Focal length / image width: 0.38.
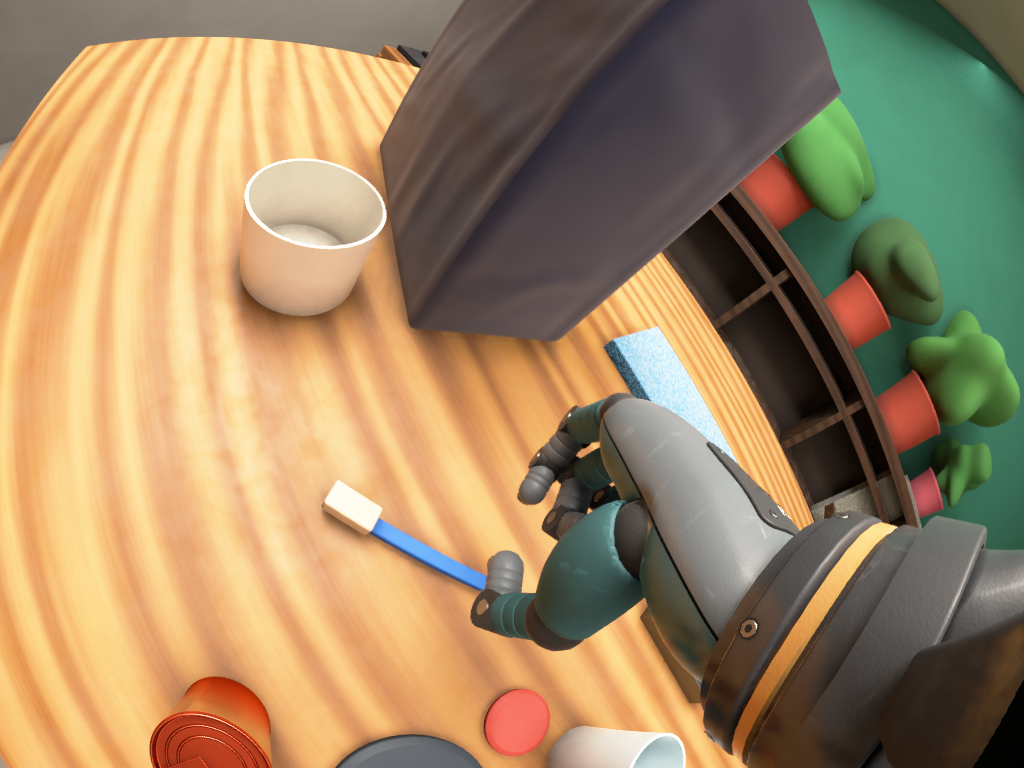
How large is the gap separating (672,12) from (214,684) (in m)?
0.419

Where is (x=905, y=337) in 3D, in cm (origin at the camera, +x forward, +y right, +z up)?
(94.6, 153.1, 18.1)

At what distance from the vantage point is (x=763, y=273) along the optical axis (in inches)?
43.36

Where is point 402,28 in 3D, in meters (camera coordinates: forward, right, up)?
(1.420, -0.595, 1.930)

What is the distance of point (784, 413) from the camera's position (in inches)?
50.28

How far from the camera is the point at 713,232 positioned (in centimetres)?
131.8

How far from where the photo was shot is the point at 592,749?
0.179 meters

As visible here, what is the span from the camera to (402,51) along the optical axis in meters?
1.082

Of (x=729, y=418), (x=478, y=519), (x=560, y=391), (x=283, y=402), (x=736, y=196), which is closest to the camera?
(x=283, y=402)

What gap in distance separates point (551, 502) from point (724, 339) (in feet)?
4.266

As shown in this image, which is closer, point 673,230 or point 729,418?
point 673,230

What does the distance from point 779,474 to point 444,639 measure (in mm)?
811

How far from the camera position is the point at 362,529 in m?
0.214

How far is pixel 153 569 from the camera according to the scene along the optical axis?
135 millimetres

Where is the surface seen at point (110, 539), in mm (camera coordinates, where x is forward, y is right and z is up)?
(123, -231, -90)

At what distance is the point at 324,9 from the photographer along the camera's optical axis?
109.4cm

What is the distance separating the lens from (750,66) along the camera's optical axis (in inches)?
6.14

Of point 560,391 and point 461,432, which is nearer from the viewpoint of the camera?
point 461,432

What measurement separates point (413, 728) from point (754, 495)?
24.3cm

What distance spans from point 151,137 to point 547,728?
0.690 meters

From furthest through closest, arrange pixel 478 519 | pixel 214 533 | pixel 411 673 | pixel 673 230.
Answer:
pixel 673 230
pixel 478 519
pixel 411 673
pixel 214 533

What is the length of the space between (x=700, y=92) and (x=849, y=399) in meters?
1.393
